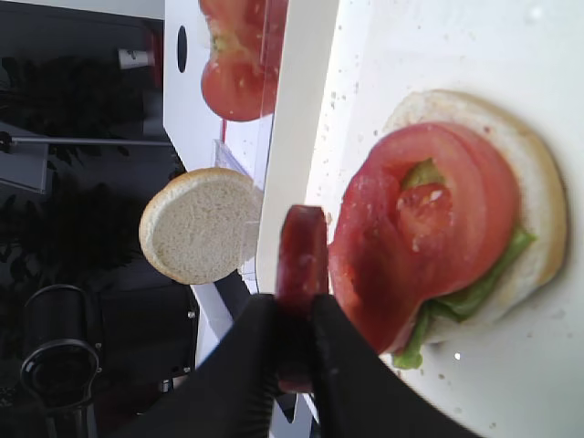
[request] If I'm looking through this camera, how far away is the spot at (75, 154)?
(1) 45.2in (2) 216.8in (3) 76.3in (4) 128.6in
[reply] (4)
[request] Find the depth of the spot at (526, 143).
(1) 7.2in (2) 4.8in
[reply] (2)
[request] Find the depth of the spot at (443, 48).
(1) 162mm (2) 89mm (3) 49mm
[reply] (1)
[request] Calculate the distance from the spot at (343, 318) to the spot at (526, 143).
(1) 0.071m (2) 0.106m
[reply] (1)
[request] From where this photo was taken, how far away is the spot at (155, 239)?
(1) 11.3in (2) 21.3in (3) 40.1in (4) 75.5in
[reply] (1)
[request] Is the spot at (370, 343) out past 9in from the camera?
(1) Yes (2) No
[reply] (2)
